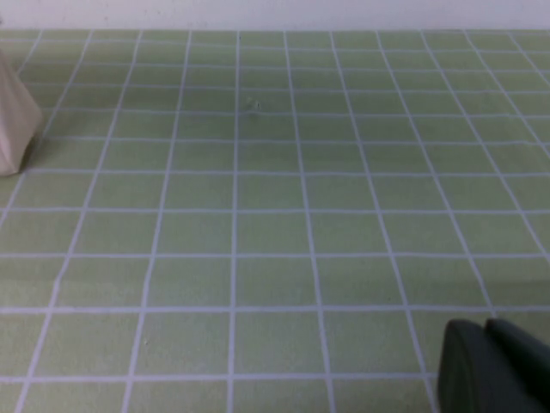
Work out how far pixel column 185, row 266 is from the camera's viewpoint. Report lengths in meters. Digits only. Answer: 0.194
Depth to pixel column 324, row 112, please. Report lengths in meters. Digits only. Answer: 0.278
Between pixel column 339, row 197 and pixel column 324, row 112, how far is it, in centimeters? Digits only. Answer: 6.8
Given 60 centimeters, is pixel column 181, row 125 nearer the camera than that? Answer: yep
